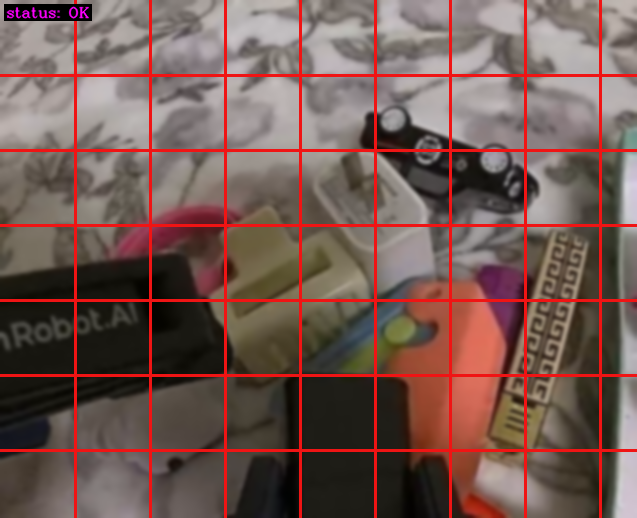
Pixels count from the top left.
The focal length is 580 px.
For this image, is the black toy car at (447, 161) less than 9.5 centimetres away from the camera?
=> No.
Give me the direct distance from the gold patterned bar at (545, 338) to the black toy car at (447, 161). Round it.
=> 8 centimetres.
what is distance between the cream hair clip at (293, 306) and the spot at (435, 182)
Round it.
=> 7 centimetres.
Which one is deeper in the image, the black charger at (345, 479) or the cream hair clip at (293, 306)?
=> The cream hair clip.
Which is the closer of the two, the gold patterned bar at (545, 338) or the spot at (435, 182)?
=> The gold patterned bar at (545, 338).
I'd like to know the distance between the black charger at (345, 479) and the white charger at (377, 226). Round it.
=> 9 centimetres.
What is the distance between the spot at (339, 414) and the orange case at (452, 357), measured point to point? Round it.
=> 5 centimetres.
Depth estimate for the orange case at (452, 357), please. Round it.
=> 16 centimetres.
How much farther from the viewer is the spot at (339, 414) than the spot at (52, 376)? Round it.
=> 4 centimetres.
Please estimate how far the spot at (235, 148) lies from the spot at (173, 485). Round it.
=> 16 centimetres.
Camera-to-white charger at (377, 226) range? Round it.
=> 18 centimetres.
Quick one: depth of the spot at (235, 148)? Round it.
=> 28 centimetres.
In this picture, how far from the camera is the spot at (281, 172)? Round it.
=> 26 centimetres.
